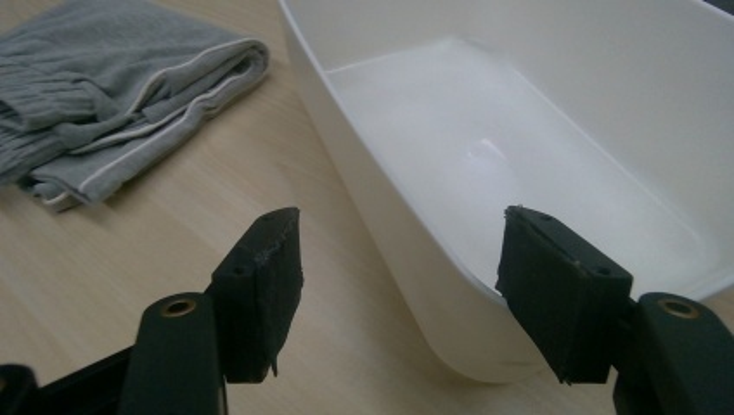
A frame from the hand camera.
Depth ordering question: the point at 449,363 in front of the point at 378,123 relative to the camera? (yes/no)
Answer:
yes
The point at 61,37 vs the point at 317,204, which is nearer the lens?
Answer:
the point at 317,204
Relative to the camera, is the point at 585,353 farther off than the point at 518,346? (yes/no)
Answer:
no
